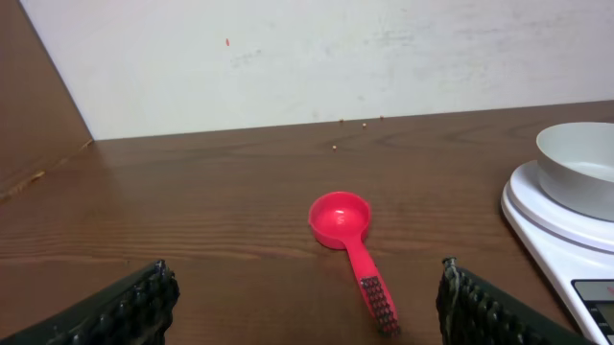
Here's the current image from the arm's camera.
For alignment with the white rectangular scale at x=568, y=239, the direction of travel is right.
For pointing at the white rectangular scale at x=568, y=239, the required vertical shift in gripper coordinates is down.
